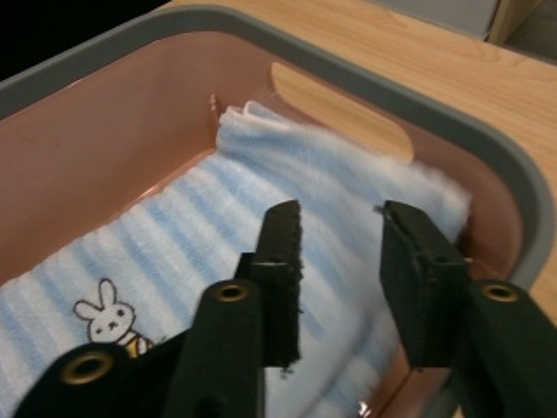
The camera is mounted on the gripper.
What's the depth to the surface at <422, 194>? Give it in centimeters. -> Looks like 13.3 centimeters.
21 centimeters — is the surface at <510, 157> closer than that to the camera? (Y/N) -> Y
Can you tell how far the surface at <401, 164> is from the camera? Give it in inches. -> It's 5.8 inches away.
